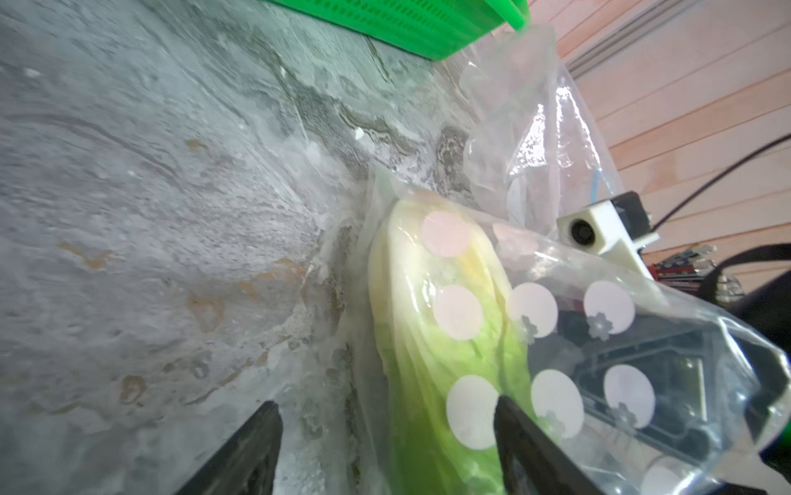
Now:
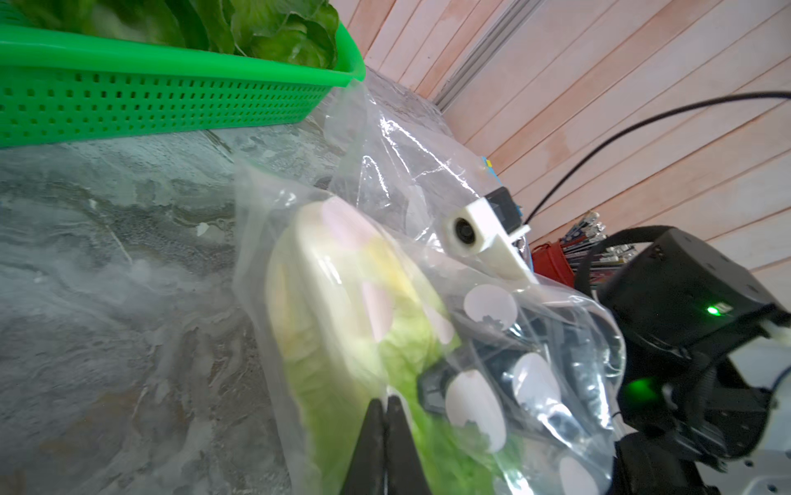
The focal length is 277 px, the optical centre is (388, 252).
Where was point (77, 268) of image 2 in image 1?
[269, 128]
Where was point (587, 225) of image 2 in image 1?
[697, 257]
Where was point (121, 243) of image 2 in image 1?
[301, 119]
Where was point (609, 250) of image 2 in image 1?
[720, 289]
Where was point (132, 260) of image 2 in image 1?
[308, 139]
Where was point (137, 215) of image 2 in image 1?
[314, 98]
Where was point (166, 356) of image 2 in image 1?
[327, 242]
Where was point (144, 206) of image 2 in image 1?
[319, 91]
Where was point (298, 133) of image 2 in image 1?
[434, 73]
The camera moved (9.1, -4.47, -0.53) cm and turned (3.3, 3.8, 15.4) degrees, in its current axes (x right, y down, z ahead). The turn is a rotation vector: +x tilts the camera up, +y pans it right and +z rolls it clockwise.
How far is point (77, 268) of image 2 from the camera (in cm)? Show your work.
In image 1: (269, 128)
Lens distortion: small
Corrected for the turn = (269, 128) rotated by (-3.3, -3.8, -15.4) degrees = (222, 181)
Shift in x = 222 - 77 = 145 px
Pixels from centre = 222 - 388 = -166 px
Depth = (focal length * move right - pixels from centre * move ahead) / shift = (277 * 9.1 - (-166) * (-0.53)) / 145 = (2520.7 - 87.98) / 145 = 2432.72 / 145 = 16.8 cm
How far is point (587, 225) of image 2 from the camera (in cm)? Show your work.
In image 1: (697, 257)
Lens distortion: small
Corrected for the turn = (697, 257) rotated by (-3.3, -3.8, -15.4) degrees = (650, 198)
Shift in x = 650 - 587 = 63 px
Pixels from centre = 650 - 388 = 262 px
Depth = (focal length * move right - pixels from centre * move ahead) / shift = (277 * 9.1 - 262 * (-0.53)) / 63 = (2520.7 - (-138.86)) / 63 = 2659.56 / 63 = 42.2 cm
